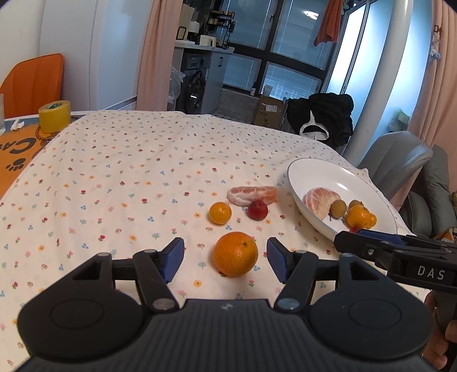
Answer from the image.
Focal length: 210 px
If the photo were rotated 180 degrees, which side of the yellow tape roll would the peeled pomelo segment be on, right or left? Left.
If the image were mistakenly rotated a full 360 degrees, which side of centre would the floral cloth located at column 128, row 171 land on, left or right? Left.
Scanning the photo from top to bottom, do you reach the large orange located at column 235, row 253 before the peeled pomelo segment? No.
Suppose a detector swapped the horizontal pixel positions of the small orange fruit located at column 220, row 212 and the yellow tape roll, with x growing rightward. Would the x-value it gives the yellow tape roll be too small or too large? Too large.
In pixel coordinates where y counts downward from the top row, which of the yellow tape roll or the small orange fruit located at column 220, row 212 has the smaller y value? The yellow tape roll.
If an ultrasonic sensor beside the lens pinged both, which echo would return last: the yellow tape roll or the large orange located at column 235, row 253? The yellow tape roll.
